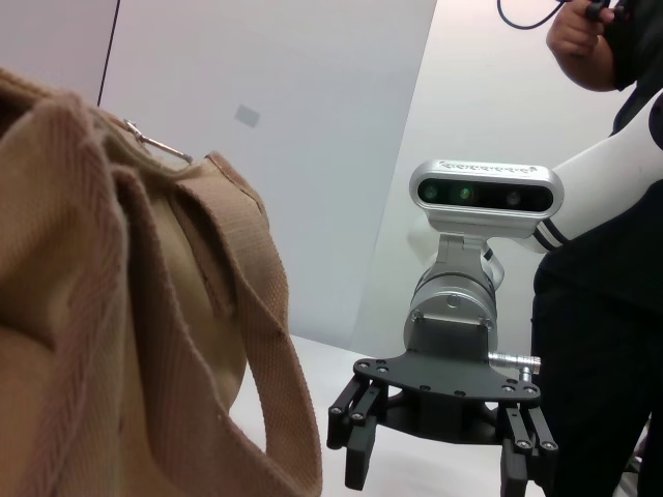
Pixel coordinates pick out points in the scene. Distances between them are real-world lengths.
Between pixel column 635, row 235 and pixel column 398, row 90, the distance is 0.379 metres.
Looking through the camera, pixel column 323, row 311 is about 0.852 metres away.
Going straight from pixel column 463, row 90 to pixel column 328, row 212 covers 0.890 metres.
The distance between the lens and pixel column 463, row 96 is 1.578 metres.
Between pixel column 328, row 212 and pixel column 463, row 90, the one that lies farther from the camera is pixel column 463, row 90.
Relative to the camera, pixel column 635, row 235 sits at a depth of 0.861 metres.
